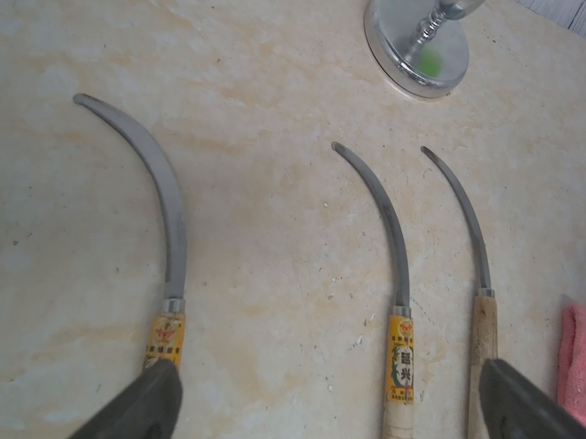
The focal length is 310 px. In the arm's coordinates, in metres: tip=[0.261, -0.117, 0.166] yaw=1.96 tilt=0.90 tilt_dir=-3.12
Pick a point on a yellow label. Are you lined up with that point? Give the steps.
Yellow label: pixel (400, 342)
Where the gripper would land, going straight down: (234, 337)
Offset right in the picture ≈ 0.132 m
Offset up in the picture ≈ -0.005 m
Picture right, in the arm's axes = (cos(yaw), sin(yaw)) = (cos(1.96), sin(1.96)) = (-0.379, 0.925)
Picture up, in the arm's axes = (-sin(yaw), cos(yaw)) = (-0.925, -0.379)
Move = offset right × picture right + offset up × picture up = 0.132 × (-0.379, 0.925) + (-0.005) × (-0.925, -0.379) = (-0.045, 0.124) m
Goal = tip + move = (0.261, -0.117) + (-0.045, 0.124) = (0.216, 0.007) m
Length of the move = √((-0.045)² + 0.124²) = 0.132 m
Lined up (within 0.02 m)? 0.132 ≥ 0.02, so no
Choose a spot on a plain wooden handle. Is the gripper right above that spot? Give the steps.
Plain wooden handle: pixel (483, 340)
Where the gripper would land, going straight down: (234, 337)
Offset right in the picture ≈ 0.231 m
Offset up in the picture ≈ -0.007 m
Picture right, in the arm's axes = (cos(yaw), sin(yaw)) = (cos(1.96), sin(1.96)) = (-0.379, 0.925)
Picture up, in the arm's axes = (-sin(yaw), cos(yaw)) = (-0.925, -0.379)
Move = offset right × picture right + offset up × picture up = 0.231 × (-0.379, 0.925) + (-0.007) × (-0.925, -0.379) = (-0.081, 0.216) m
Goal = tip + move = (0.261, -0.117) + (-0.081, 0.216) = (0.180, 0.099) m
Length of the move = √((-0.081)² + 0.216²) = 0.231 m
Lined up (within 0.02 m)? 0.231 ≥ 0.02, so no
